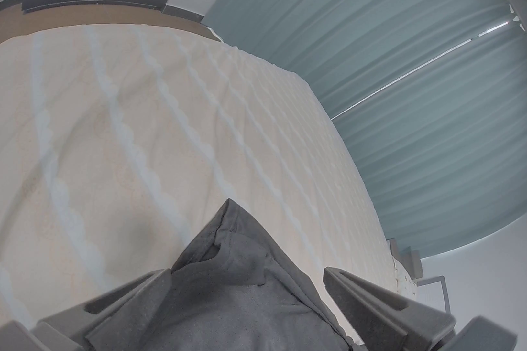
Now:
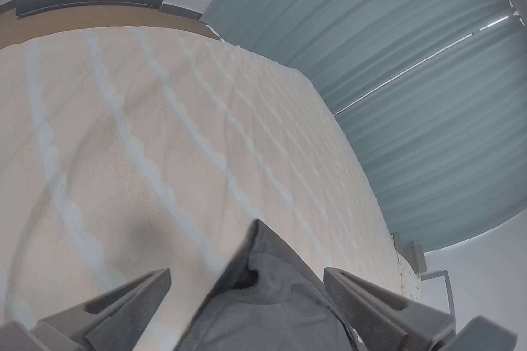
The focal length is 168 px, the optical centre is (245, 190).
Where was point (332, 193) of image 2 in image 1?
[325, 193]
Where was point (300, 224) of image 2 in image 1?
[288, 220]
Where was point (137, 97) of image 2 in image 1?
[131, 89]
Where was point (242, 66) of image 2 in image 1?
[238, 65]
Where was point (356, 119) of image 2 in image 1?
[354, 124]
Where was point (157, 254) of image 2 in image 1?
[137, 235]
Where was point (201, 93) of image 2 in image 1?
[194, 89]
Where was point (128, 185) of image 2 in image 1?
[115, 167]
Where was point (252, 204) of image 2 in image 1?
[238, 195]
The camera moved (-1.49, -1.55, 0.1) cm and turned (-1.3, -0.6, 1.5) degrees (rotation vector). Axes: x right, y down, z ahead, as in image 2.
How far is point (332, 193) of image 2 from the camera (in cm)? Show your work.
In image 1: (325, 193)
Lens distortion: too large to triangulate
Depth ≈ 40.3 cm
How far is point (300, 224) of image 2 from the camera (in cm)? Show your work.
In image 1: (288, 220)
Lens distortion: small
With the camera's turn undone = (288, 220) rotated by (1.3, 0.6, -1.5) degrees = (290, 215)
Shift in x = 290 - 300 = -10 px
Pixels from centre = 290 - 245 = 45 px
Depth = (focal length * move right - pixels from centre * move ahead) / shift = (168 * (-1.49) - 45 * 0.1) / (-10) = (-250.32 - 4.5) / (-10) = -254.82 / (-10) = 25.5 cm
